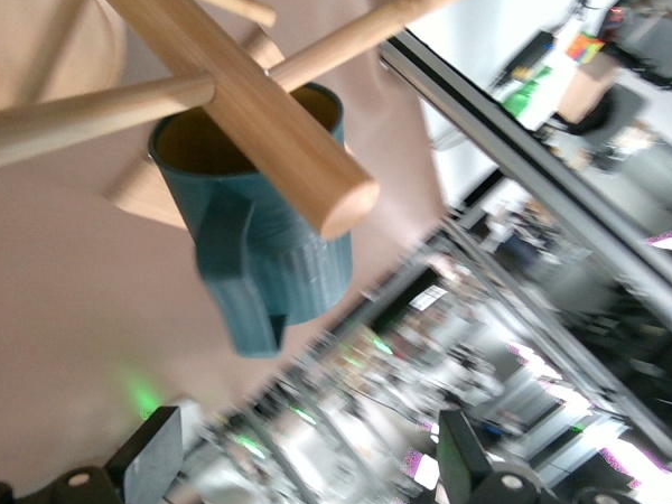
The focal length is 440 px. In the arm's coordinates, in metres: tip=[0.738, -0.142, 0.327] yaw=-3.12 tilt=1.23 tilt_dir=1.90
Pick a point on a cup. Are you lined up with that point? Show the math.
Cup: pixel (273, 276)
Where the gripper would land if lowered straight down: (248, 353)
Gap right in the picture ≈ 0.028 m
Gap up in the picture ≈ 0.002 m
Picture right, in the arm's axes = (cos(yaw), sin(yaw)) = (cos(-3.12), sin(-3.12)) = (-1.000, -0.022)
Picture up, in the arm's axes = (-sin(yaw), cos(yaw)) = (0.022, -1.000)
Move = gap right × picture right + gap up × picture up = 0.028 × (-1.000, -0.022) + 0.002 × (0.022, -1.000) = (-0.028, -0.003) m
Goal = tip + move = (0.738, -0.142) + (-0.028, -0.003) = (0.710, -0.145) m
Length of the move = √((-0.028)² + (-0.003)²) = 0.028 m
Lined up (within 0.02 m)? 0.028 ≥ 0.02, so no
